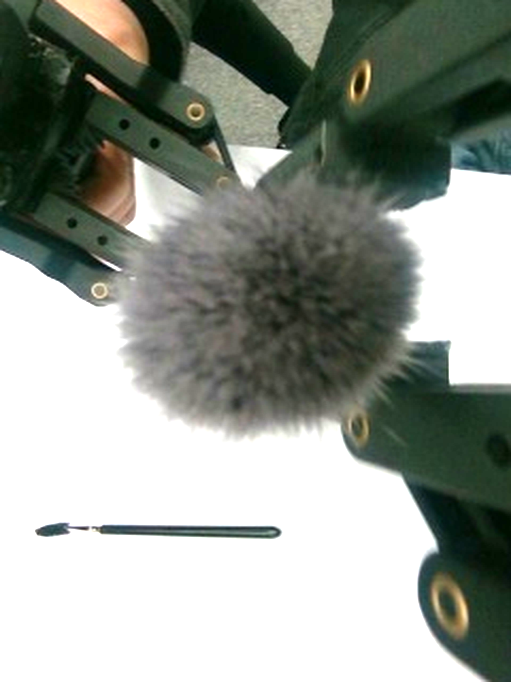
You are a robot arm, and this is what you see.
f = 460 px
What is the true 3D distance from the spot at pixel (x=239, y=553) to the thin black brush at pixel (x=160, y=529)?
Roughly 5cm.

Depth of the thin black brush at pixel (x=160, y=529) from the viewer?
25cm from the camera.

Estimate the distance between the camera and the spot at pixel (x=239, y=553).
Around 23cm.

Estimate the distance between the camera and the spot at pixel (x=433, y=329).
About 20cm.

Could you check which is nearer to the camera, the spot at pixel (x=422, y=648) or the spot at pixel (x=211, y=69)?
The spot at pixel (x=422, y=648), it seems.

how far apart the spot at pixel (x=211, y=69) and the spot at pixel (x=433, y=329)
Just about 108cm.

